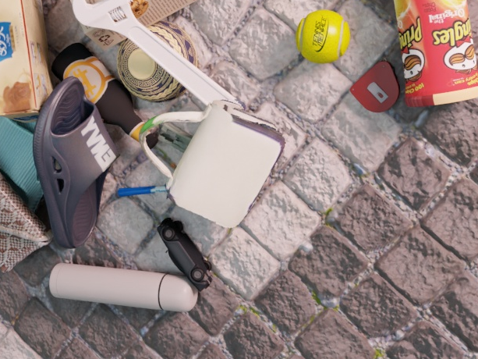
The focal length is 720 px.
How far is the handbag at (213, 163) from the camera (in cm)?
93.1
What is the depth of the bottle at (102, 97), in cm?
100.4
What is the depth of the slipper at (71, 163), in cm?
98.1
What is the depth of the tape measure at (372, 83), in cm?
88.1
